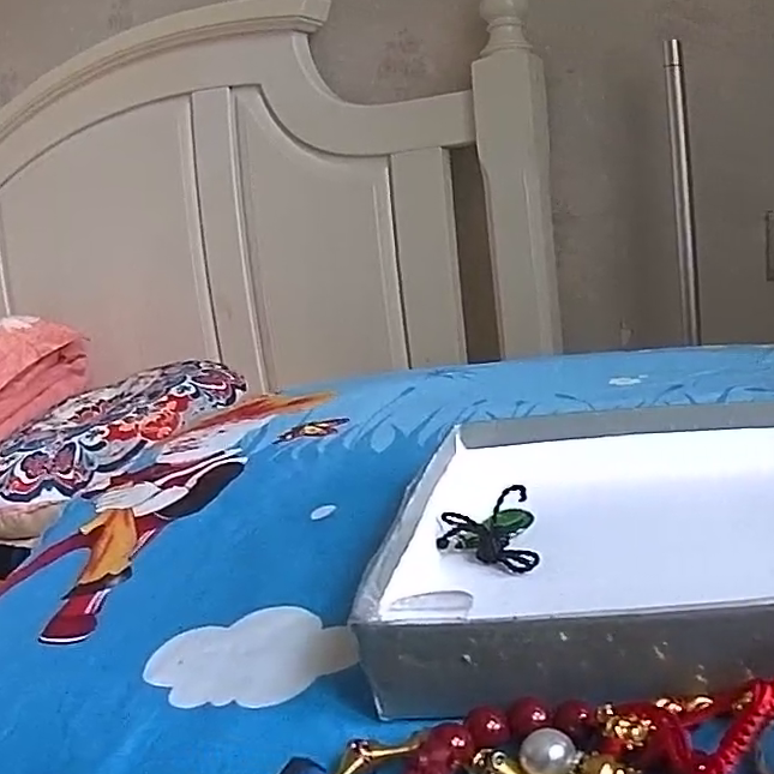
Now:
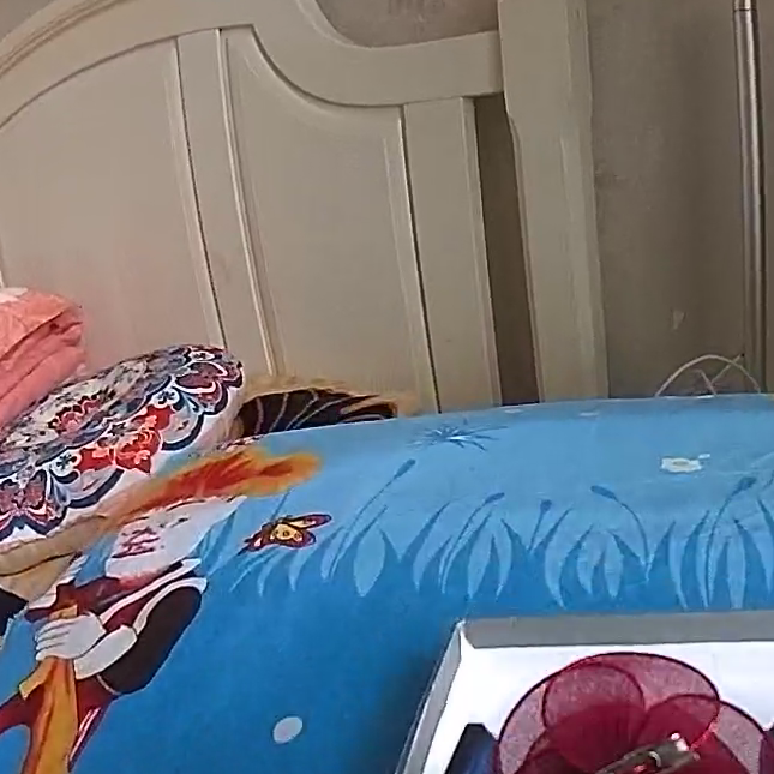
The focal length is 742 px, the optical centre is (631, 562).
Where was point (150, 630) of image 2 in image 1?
[200, 486]
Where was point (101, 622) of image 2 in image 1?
[156, 485]
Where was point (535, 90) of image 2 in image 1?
[503, 140]
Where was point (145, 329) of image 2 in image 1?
[151, 354]
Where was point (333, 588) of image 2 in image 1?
[354, 451]
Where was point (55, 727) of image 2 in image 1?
[115, 543]
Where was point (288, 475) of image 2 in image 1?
[310, 403]
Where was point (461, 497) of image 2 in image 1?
[453, 403]
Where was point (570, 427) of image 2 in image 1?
[539, 366]
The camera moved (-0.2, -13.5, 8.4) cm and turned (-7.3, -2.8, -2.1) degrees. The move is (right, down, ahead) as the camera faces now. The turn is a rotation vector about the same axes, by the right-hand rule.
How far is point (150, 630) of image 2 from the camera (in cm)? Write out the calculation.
Match in image 1: (200, 486)
Lens distortion: too large to triangulate
Depth by eye ~ 29.8 cm
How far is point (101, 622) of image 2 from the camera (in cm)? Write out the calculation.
Match in image 1: (156, 485)
Lens distortion: too large to triangulate
Depth by eye ~ 29.8 cm
